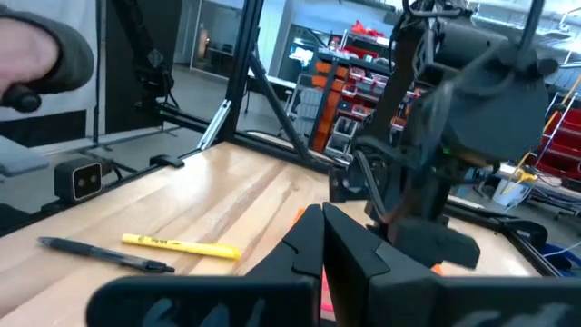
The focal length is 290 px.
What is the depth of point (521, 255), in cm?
58.7
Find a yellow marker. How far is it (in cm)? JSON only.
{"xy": [214, 250], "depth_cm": 35.5}
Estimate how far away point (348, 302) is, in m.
0.07
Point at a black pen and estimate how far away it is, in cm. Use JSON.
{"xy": [150, 266], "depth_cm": 30.8}
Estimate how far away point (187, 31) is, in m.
4.70
